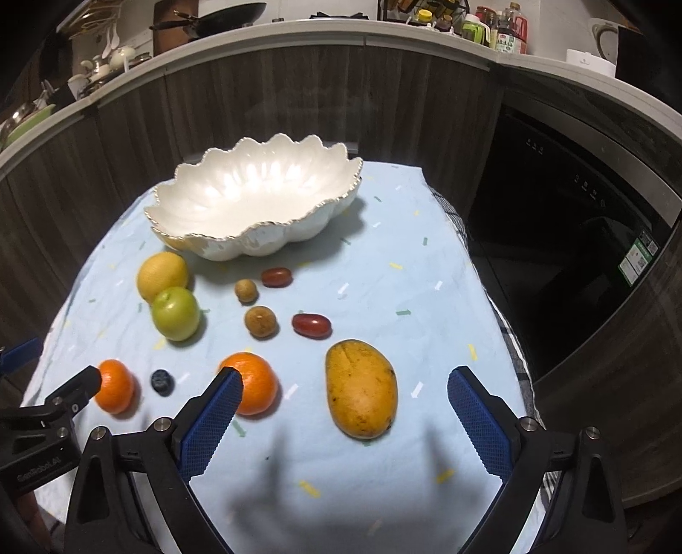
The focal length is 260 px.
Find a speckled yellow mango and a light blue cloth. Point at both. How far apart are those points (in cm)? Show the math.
Speckled yellow mango: at (361, 377), depth ≈ 16.3 cm
Light blue cloth: at (292, 485), depth ≈ 13.9 cm
Offset in the image plane ≈ 8.7 cm
Depth offset = 16.3 − 13.9 = 2.4 cm
Straight-line distance = √(offset in the image plane² + depth offset²) = √(8.7² + 2.4²) = 9.0 cm
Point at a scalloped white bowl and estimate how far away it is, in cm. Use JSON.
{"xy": [252, 199], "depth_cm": 35.5}
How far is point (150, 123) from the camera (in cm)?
53.7
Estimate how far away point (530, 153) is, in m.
0.441
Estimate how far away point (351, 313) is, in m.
0.236
